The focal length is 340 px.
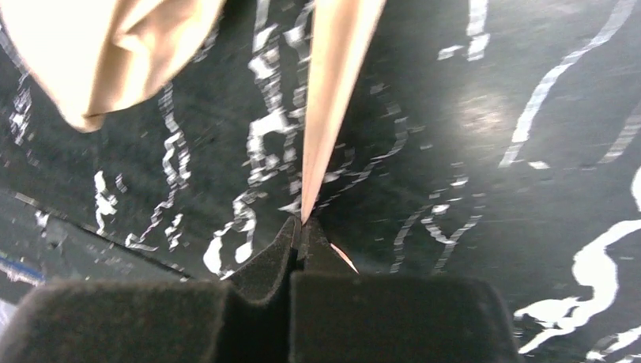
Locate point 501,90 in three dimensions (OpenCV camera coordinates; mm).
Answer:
(56, -28, 106)

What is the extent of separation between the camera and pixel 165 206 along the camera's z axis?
0.17 meters

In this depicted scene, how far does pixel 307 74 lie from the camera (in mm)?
117

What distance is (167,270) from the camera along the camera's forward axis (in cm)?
19.6

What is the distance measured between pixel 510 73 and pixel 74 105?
131mm

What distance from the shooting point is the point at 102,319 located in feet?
0.10

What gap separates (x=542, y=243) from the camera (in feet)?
0.43

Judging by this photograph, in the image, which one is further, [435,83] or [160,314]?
[435,83]

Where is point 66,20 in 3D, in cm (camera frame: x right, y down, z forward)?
(-6.8, -4.3, 9.1)

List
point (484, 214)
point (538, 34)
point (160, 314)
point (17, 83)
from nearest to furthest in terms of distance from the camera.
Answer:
point (160, 314) < point (538, 34) < point (484, 214) < point (17, 83)

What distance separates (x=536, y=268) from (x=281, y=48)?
0.13 m

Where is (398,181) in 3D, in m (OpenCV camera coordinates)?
(0.030, 0.000, 0.131)

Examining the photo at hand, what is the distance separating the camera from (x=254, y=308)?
0.141ft

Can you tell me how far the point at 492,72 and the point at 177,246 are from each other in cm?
16.4

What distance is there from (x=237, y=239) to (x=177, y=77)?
7.9 centimetres

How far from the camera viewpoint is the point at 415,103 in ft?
0.38

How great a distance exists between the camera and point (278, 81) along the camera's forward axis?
121 millimetres

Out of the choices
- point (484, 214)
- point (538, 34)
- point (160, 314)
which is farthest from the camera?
point (484, 214)

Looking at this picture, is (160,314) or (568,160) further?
(568,160)

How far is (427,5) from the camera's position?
3.91 inches

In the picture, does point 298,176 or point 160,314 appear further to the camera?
point 298,176

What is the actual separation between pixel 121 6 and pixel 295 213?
95mm

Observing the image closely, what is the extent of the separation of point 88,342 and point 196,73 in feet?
0.38
